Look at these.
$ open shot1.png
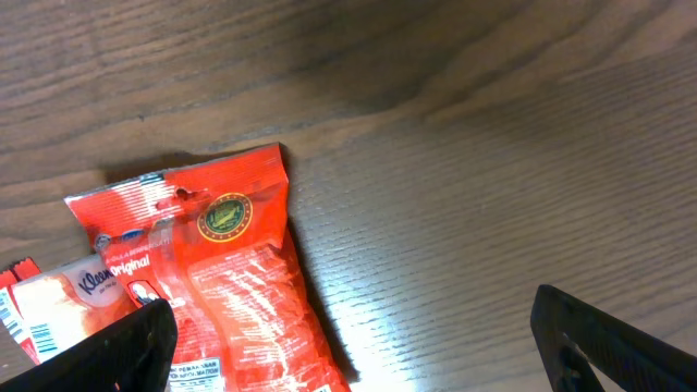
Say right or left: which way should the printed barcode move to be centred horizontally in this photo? Right
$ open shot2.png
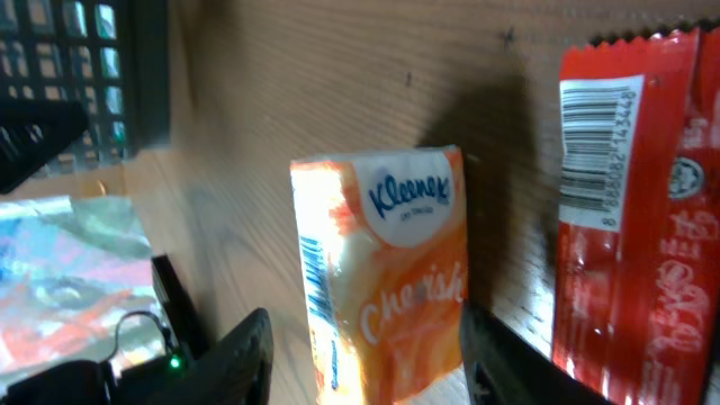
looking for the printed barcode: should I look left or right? Right
